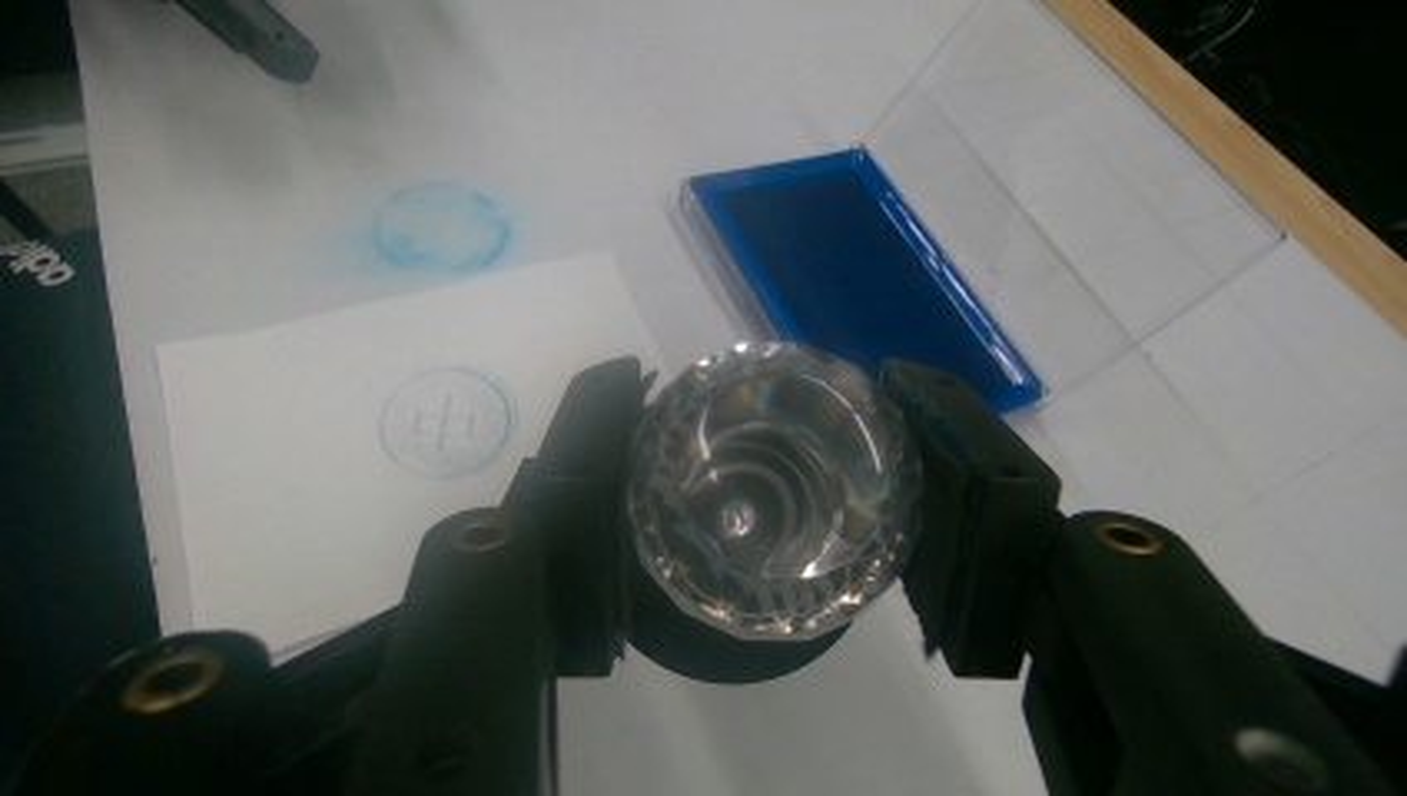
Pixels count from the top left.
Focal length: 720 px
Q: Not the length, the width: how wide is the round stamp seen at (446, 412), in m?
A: 0.04 meters.
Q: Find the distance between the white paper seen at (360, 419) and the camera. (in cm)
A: 22 centimeters.
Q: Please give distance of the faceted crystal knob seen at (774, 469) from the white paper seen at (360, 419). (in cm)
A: 18 centimeters.
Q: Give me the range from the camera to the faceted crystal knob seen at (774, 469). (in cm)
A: 9 centimeters.
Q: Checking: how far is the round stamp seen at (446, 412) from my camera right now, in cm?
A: 23 centimeters.
